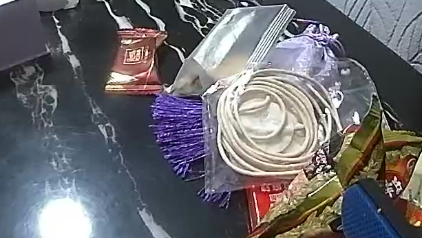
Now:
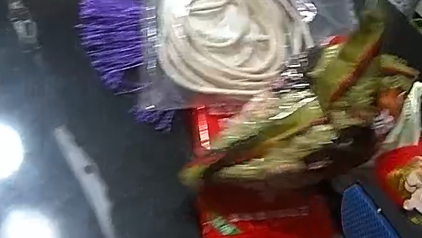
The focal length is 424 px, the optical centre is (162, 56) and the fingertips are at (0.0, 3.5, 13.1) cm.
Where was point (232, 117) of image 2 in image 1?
[278, 193]
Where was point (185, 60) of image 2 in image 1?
[238, 151]
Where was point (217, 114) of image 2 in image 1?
[267, 191]
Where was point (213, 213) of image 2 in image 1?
out of view
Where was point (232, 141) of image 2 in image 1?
[277, 214]
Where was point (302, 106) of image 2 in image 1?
[329, 183]
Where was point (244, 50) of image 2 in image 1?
[284, 139]
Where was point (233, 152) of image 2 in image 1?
[278, 222]
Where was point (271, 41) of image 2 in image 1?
[306, 129]
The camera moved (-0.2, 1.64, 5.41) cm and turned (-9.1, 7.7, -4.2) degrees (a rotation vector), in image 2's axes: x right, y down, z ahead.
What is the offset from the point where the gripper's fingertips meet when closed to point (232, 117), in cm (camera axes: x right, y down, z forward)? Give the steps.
Same point in image 1: (278, 193)
Lens distortion: too large to triangulate
Depth by eye ≈ 19.2 cm
Right of the camera = (x − centre x) × depth ÷ focal length = (232 − 162) × 19.2 ÷ 424 = 3.2 cm
Down from the camera = (y − centre y) × depth ÷ focal length = (117 − 56) × 19.2 ÷ 424 = 2.8 cm
From the fingertips = (right, down, depth) − fingertips = (3.2, 2.8, 19.2) − (0.0, 3.5, 13.1) = (3.2, -0.7, 6.1) cm
Between the fingers? no
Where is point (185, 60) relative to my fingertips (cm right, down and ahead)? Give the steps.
Same point in image 1: (238, 151)
Lens distortion: too large to triangulate
Depth by eye ≈ 19.3 cm
Right of the camera = (x − centre x) × depth ÷ focal length = (185 − 162) × 19.3 ÷ 424 = 1.0 cm
Down from the camera = (y − centre y) × depth ÷ focal length = (60 − 56) × 19.3 ÷ 424 = 0.2 cm
From the fingertips = (right, down, depth) − fingertips = (1.0, 0.2, 19.3) − (0.0, 3.5, 13.1) = (1.0, -3.3, 6.2) cm
Between the fingers? no
